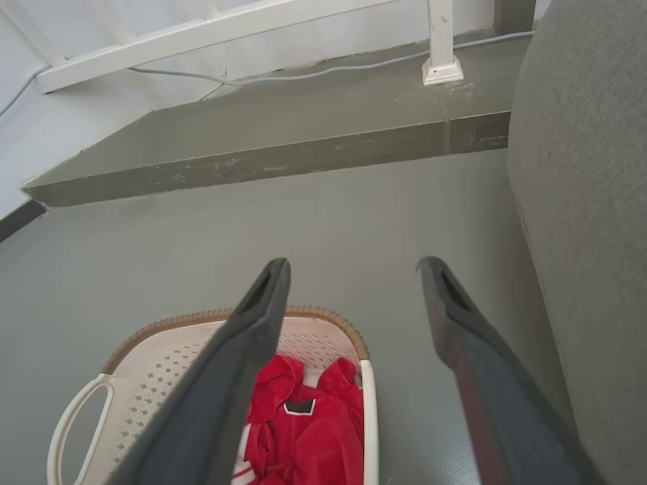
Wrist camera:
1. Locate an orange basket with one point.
No orange basket in view, so I can't say.
2. how far away is the basket at pixel (180,344) from the camera in this shot
Answer in centimeters.
The range from the camera to the basket at pixel (180,344) is 38 centimeters.
